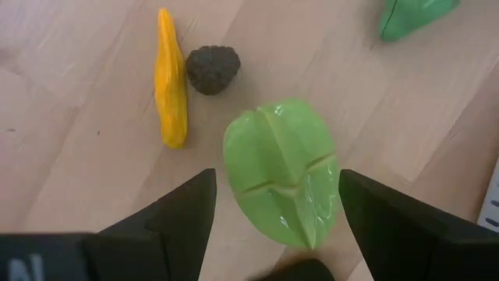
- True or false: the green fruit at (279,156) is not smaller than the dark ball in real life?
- true
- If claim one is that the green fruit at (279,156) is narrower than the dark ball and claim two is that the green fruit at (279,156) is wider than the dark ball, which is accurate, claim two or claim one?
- claim two
